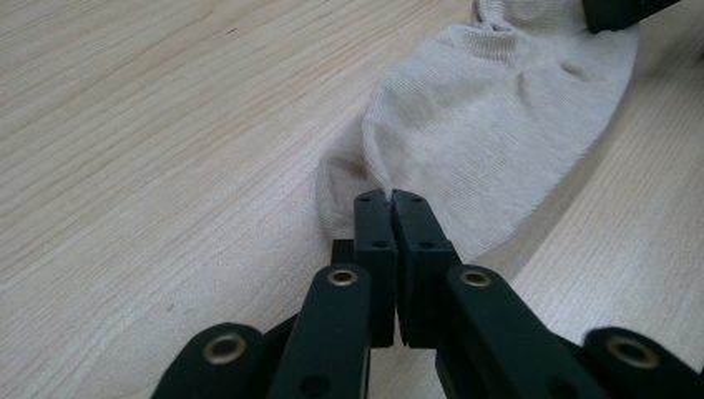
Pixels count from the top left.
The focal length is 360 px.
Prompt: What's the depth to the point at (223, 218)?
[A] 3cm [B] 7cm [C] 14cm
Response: C

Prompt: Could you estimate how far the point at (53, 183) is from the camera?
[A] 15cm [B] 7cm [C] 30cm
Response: A

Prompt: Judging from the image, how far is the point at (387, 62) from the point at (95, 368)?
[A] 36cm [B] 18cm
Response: B

